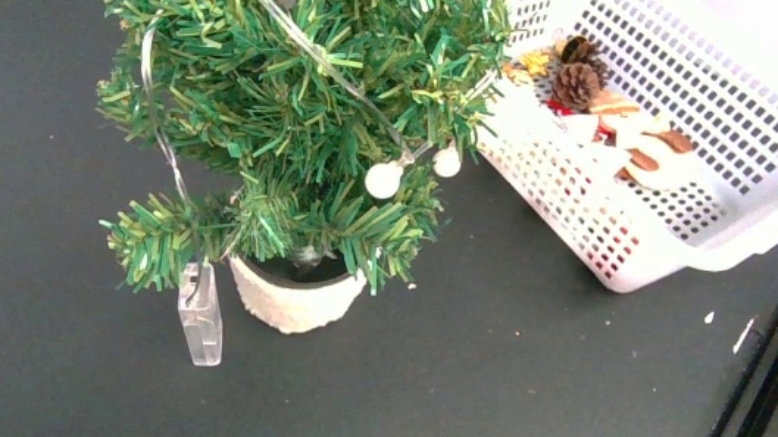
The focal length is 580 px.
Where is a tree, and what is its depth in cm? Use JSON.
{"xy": [244, 102], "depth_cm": 23.6}
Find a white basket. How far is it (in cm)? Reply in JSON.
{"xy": [755, 119], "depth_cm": 51.1}
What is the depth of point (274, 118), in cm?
22.3
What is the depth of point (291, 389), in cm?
39.0
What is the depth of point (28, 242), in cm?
41.5
